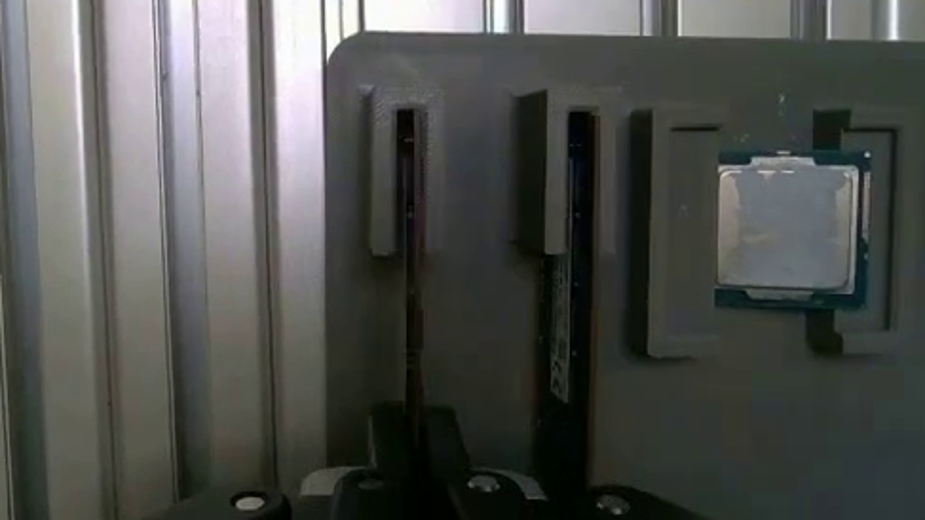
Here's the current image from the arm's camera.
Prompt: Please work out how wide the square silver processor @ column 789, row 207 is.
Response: 3.1 centimetres, roughly.

